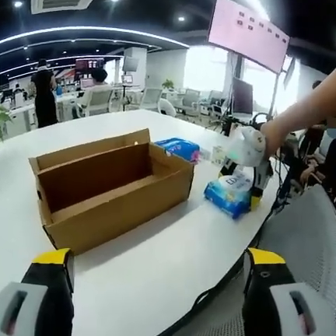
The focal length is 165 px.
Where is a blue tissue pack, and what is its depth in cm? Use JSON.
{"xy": [179, 148], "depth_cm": 47.8}
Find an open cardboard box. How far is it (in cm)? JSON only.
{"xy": [111, 189], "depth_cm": 38.6}
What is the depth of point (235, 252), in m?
0.256
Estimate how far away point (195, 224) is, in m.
0.313
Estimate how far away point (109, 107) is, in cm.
248.2
